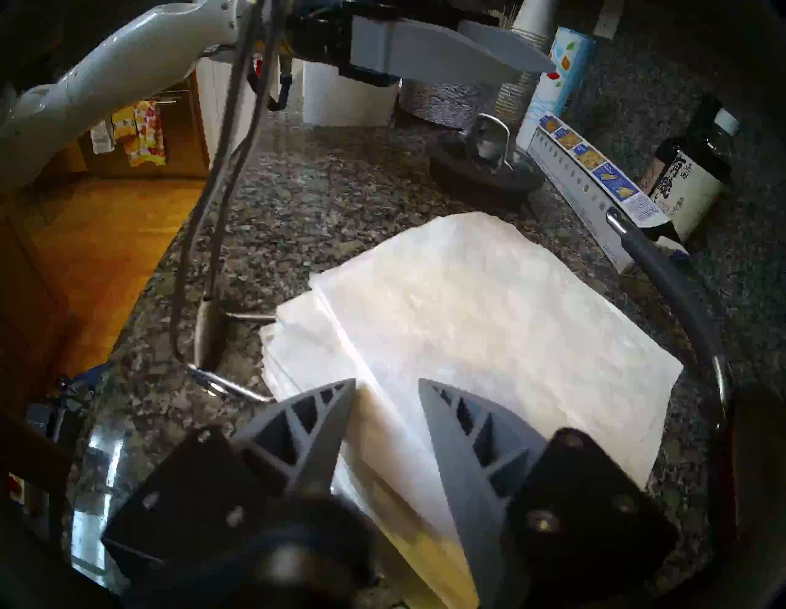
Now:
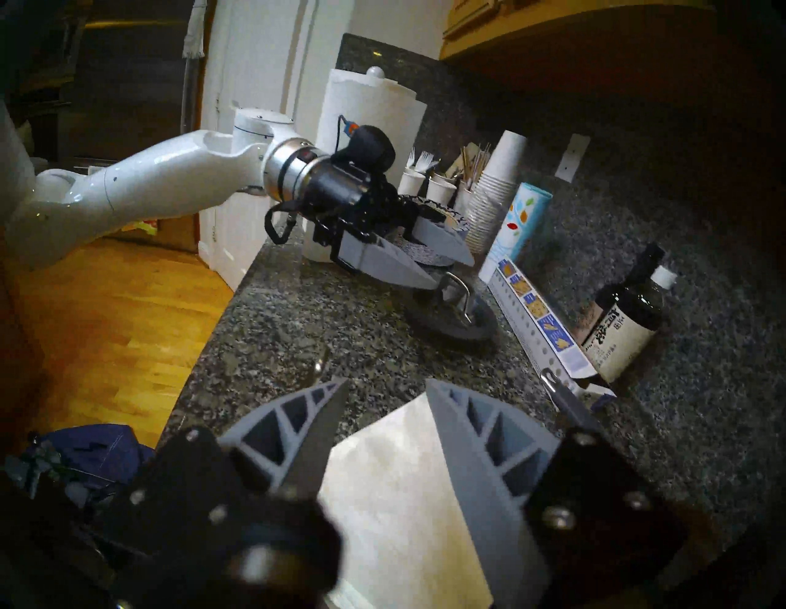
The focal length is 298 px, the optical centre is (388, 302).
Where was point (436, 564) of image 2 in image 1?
hidden
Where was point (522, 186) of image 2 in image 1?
[560, 30]
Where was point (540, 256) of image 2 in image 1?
[585, 123]
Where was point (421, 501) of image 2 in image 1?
[464, 341]
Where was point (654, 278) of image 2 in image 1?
[718, 121]
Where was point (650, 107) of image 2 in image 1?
out of view
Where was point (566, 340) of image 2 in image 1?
[629, 188]
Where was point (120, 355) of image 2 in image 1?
hidden
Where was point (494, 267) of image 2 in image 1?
[534, 126]
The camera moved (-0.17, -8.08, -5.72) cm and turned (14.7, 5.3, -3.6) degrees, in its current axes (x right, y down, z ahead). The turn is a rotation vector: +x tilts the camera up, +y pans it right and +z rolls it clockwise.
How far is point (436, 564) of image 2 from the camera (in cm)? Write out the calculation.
Match in image 1: hidden, so can't triangulate
Estimated depth ≈ 16.0 cm
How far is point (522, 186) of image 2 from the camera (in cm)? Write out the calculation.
Match in image 1: (560, 30)
Lens distortion: too large to triangulate
Estimated depth ≈ 54.8 cm
